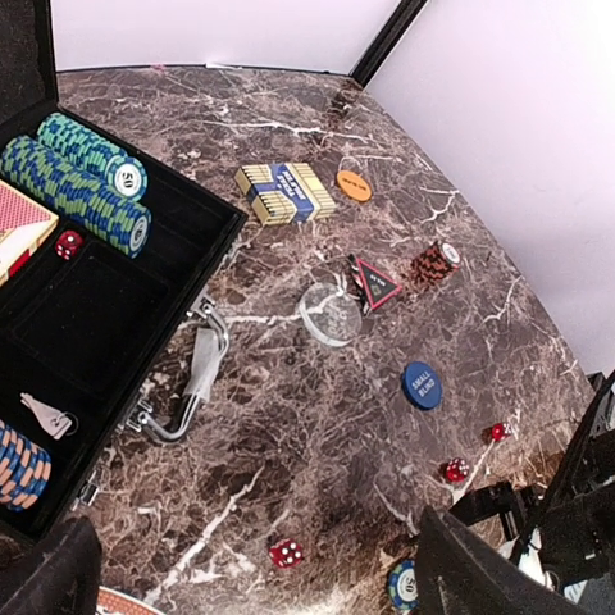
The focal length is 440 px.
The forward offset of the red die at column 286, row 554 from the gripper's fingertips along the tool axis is 112 mm.
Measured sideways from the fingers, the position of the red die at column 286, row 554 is 23 mm right.
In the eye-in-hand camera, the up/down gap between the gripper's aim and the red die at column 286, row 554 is 171 mm down.
